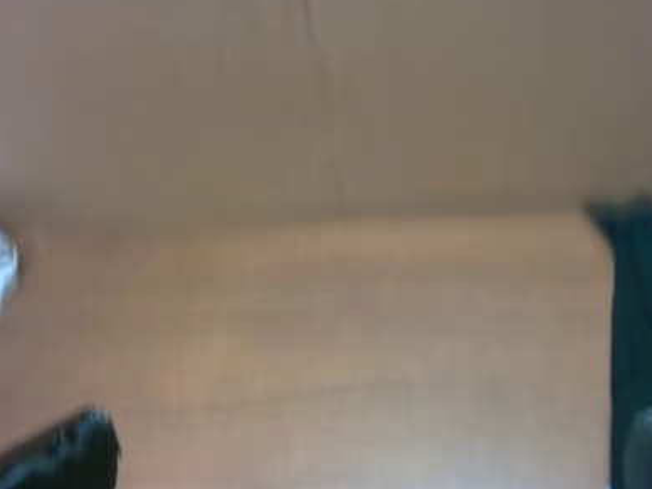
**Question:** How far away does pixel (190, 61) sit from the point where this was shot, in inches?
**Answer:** 23.6 inches or so.

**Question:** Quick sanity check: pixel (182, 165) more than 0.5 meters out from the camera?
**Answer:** yes

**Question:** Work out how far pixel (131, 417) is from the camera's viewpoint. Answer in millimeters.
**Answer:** 564 millimeters.

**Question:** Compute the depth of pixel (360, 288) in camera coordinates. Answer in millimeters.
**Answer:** 654 millimeters from the camera.

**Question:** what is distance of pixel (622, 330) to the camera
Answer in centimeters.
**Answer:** Depth: 53.7 centimeters.

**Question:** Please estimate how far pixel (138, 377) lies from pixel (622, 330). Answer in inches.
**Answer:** That's roughly 20.2 inches.

